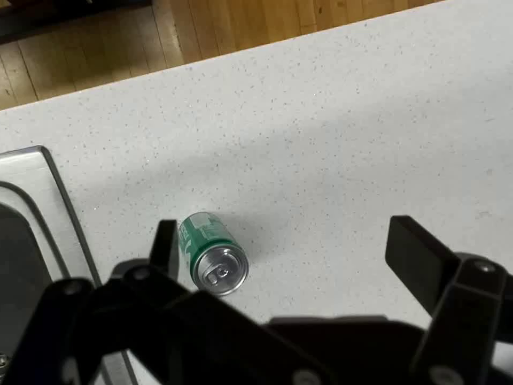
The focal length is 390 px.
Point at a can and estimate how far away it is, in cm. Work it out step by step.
Position in the image: (211, 250)
Edge pixels: (187, 263), (237, 242)
Size in pixels = sqrt((237 - 187)**2 + (263 - 242)**2) = 54 px
True size ~ 5.2 cm
Depth = focal length * true size / size in pixels = 390 * 5.2 / 54 = 37.6 cm
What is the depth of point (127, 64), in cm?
114.2
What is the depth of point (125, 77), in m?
1.150
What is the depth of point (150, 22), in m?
1.122
